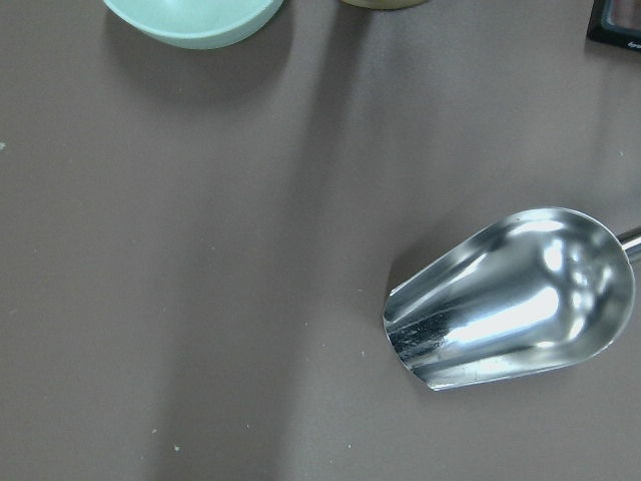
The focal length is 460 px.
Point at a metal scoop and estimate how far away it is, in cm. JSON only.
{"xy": [510, 301], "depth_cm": 30.0}
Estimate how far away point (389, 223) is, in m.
0.32
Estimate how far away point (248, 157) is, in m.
0.33
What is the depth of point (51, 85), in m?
0.33
